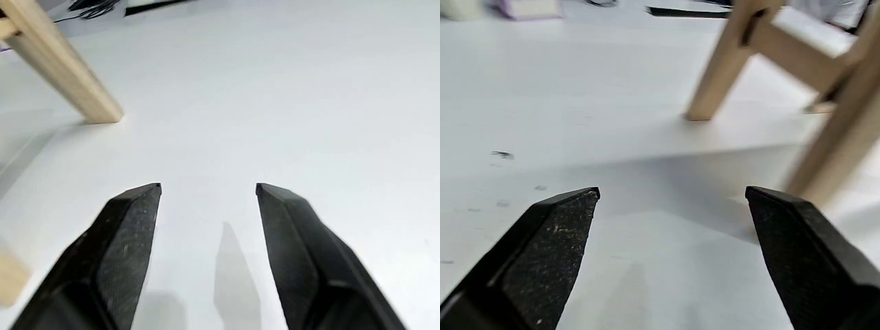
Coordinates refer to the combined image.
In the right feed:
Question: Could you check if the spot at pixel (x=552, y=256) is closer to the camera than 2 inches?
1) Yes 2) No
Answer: 2

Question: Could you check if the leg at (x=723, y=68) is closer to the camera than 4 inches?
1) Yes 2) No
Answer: 2

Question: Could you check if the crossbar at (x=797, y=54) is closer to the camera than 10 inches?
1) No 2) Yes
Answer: 2

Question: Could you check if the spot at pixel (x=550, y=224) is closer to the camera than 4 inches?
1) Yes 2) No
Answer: 1

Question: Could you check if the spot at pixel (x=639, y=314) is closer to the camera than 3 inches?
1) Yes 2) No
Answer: 2

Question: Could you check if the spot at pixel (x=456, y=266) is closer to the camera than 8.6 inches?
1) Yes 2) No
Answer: 1

